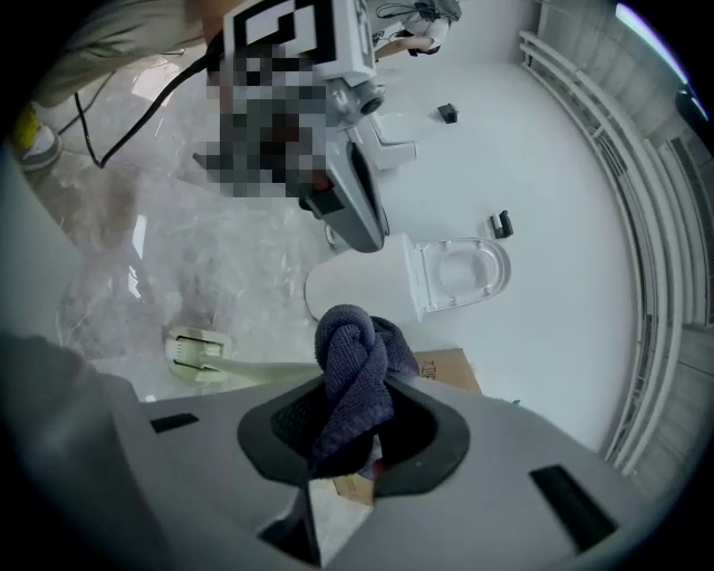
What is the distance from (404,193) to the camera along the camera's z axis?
1213 mm

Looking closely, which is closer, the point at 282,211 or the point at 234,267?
the point at 234,267

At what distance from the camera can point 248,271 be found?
1.525ft

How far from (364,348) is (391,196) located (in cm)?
141.5

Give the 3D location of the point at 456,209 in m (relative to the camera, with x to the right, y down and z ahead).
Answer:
(0.717, -0.566, 1.063)

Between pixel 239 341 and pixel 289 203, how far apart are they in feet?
1.926

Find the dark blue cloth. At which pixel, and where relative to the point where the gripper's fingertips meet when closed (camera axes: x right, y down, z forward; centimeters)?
[355,373], offset (0.5, -0.7, -2.3)

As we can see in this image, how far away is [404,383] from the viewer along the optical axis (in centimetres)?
8.1

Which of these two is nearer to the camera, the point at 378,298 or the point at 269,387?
the point at 269,387

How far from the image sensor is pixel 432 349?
115.0cm

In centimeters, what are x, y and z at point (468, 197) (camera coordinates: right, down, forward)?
(80.3, -65.1, 102.4)

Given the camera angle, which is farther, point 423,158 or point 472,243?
point 423,158

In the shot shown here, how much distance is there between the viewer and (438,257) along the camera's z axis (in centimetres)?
84.6

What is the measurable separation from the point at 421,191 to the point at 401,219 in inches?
10.87

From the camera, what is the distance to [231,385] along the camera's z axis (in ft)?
1.138

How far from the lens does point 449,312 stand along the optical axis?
1105 millimetres

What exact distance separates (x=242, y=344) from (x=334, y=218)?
1.554 ft

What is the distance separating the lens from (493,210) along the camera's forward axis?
3.132ft
